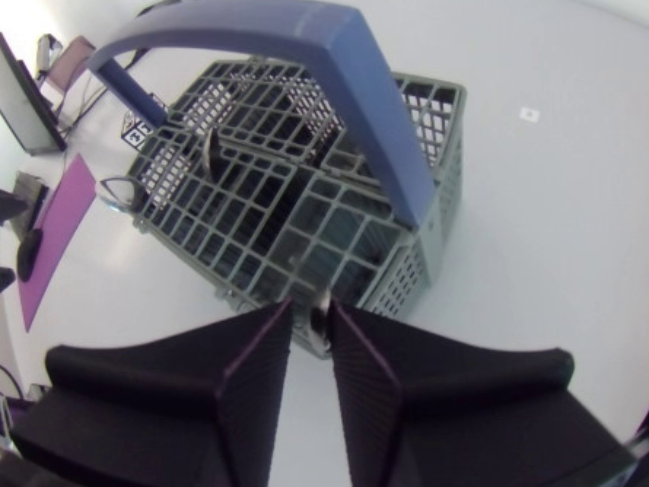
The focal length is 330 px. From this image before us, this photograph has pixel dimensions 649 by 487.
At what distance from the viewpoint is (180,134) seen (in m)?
0.21

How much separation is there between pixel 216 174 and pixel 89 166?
55.8cm

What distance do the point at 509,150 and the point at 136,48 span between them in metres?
0.28

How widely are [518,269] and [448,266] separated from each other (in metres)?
0.05

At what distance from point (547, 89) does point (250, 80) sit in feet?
0.91

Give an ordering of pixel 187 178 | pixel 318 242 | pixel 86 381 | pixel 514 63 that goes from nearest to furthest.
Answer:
pixel 86 381 < pixel 318 242 < pixel 187 178 < pixel 514 63

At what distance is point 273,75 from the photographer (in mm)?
206

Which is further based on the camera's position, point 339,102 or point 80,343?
point 80,343

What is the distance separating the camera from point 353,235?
0.465 feet

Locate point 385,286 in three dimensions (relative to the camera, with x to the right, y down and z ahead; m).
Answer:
(0.024, 0.017, 0.128)

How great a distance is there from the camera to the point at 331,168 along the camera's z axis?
0.15 m

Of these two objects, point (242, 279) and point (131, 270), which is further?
point (131, 270)

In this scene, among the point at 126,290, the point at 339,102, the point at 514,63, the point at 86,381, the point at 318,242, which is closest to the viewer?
the point at 86,381

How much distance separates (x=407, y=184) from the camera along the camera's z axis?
107 millimetres

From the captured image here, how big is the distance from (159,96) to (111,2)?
97.1cm

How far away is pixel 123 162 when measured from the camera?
476 mm

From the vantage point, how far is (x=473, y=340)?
210 mm

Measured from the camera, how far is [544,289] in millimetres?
200

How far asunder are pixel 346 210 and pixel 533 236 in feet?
0.54

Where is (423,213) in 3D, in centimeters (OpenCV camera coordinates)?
(3.9, -1.1, 12.6)

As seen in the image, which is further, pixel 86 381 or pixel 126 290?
pixel 126 290

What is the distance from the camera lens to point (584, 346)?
173 mm

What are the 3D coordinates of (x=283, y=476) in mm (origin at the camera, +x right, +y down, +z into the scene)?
(-31, 188, 218)
